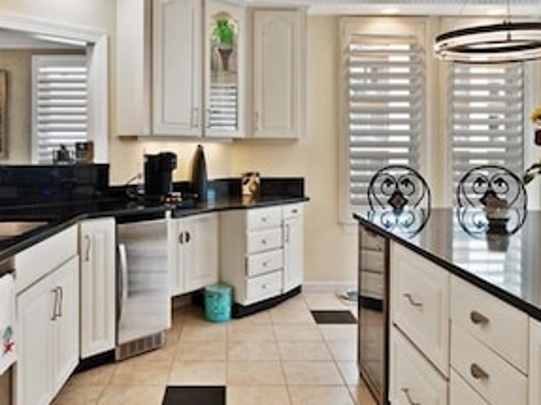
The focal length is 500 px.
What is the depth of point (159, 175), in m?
3.797
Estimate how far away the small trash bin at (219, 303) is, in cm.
386.1
